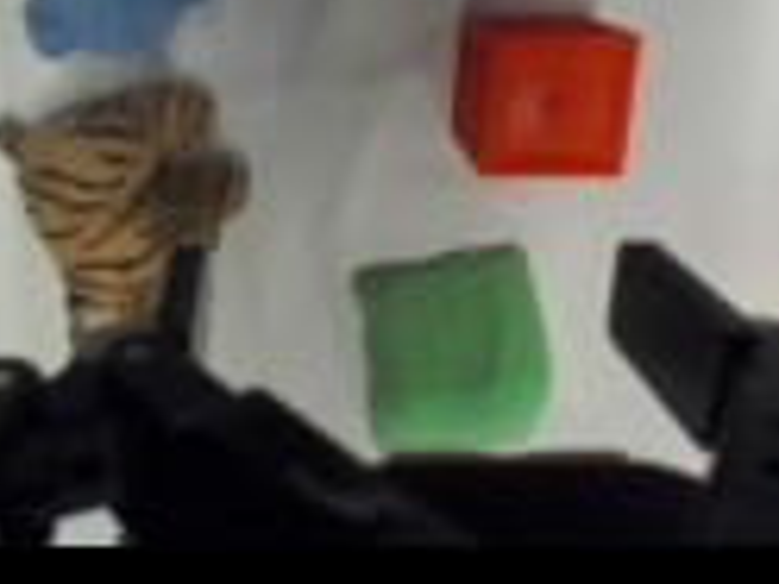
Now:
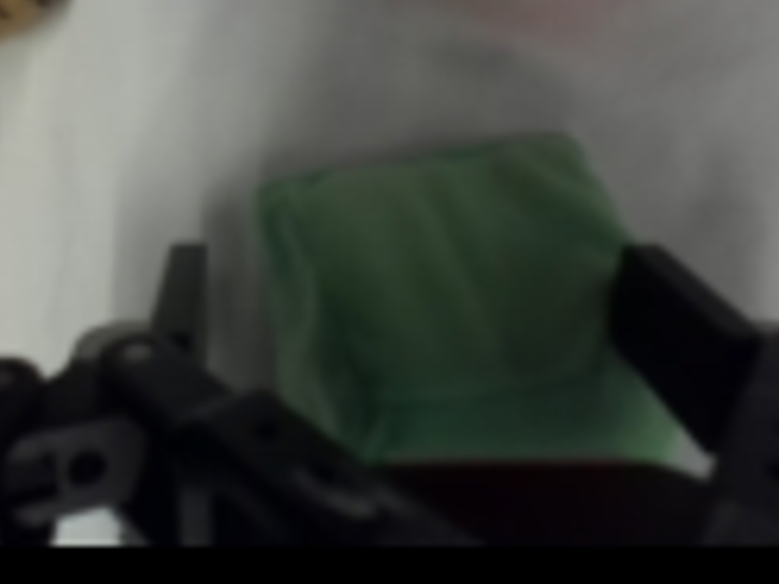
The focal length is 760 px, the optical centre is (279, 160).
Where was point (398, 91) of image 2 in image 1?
[429, 227]
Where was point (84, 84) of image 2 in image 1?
[258, 236]
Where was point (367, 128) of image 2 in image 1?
[413, 247]
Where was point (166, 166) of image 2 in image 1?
[306, 273]
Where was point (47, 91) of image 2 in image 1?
[238, 241]
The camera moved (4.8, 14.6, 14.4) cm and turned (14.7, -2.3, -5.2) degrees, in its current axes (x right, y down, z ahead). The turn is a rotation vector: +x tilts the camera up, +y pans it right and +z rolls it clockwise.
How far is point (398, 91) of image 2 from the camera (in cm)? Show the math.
Match in image 1: (429, 227)
Lens distortion: small
With the camera's turn undone = (429, 227) rotated by (-14.7, 2.3, 5.2) degrees = (455, 450)
Parallax in y = 450 - 91 = 359 px
Pixels from centre = 450 - 160 = 290 px
Depth = (focal length × move down - pixels from centre × move ahead) / parallax = (760 × 14.6 - 290 × 14.4) / 359 = (11096 - 4176) / 359 = 6920 / 359 = 19.3 cm
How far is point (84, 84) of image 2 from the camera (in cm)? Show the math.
Match in image 1: (258, 236)
Lens distortion: small
With the camera's turn undone = (258, 236) rotated by (-14.7, 2.3, 5.2) degrees = (272, 441)
Parallax in y = 441 - 84 = 357 px
Pixels from centre = 441 - 160 = 281 px
Depth = (focal length × move down - pixels from centre × move ahead) / parallax = (760 × 14.6 - 281 × 14.4) / 357 = (11096 - 4046.4) / 357 = 7049.6 / 357 = 19.7 cm
